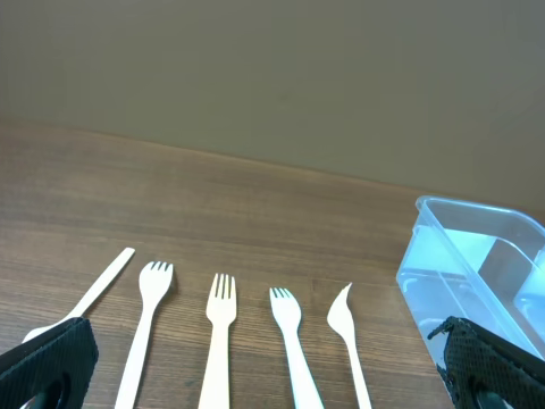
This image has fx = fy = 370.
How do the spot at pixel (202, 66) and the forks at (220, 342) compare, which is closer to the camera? The forks at (220, 342).
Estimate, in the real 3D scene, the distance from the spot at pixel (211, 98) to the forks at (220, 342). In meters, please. ~0.395 meters.
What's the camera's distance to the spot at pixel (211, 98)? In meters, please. ~0.572 meters.
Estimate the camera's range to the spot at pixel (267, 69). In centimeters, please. ~54.9 centimeters.
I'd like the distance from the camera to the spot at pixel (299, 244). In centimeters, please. ~43.7 centimeters.
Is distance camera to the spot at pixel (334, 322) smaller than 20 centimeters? No.
